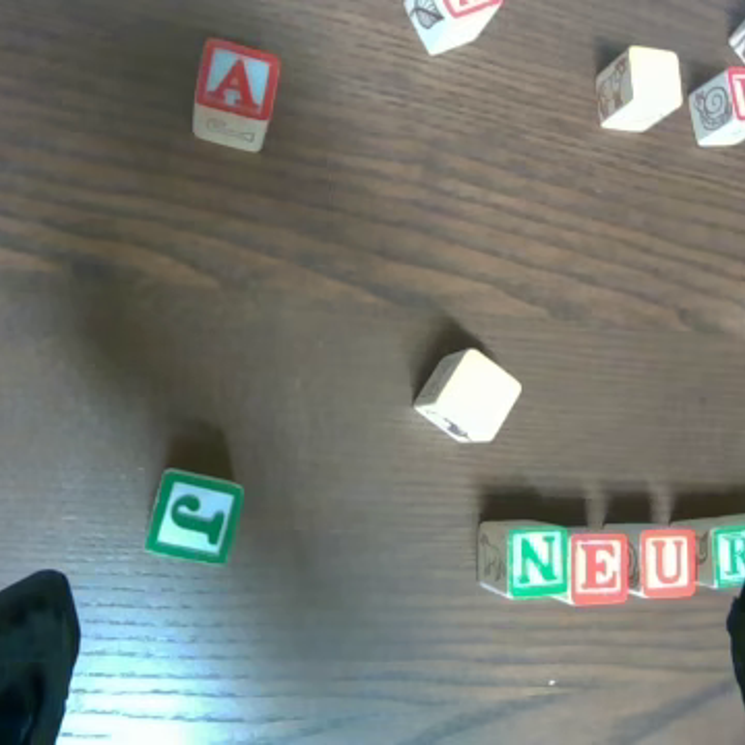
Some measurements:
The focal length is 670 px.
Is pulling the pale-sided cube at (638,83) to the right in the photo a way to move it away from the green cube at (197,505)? yes
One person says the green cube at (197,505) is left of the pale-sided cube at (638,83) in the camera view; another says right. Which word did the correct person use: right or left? left
